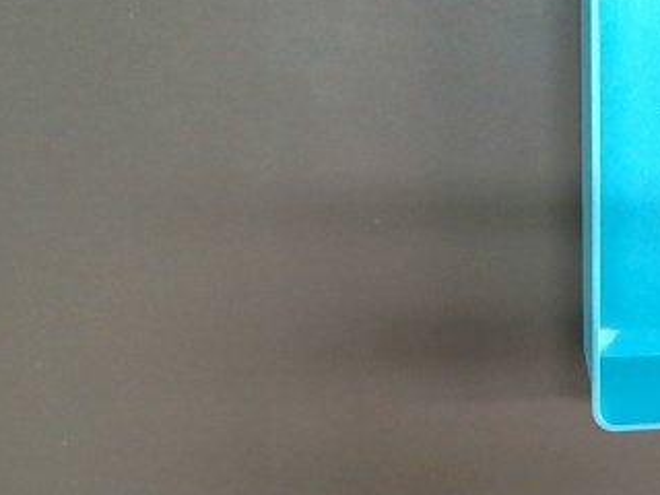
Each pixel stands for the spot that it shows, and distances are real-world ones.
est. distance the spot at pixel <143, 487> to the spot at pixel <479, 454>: 265 millimetres
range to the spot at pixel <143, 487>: 650 millimetres
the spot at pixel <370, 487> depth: 621 millimetres
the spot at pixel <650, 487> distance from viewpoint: 586 millimetres
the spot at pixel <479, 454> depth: 601 millimetres
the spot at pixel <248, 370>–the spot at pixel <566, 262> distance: 250 millimetres
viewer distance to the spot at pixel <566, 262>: 560 millimetres
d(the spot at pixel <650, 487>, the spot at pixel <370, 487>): 217 millimetres
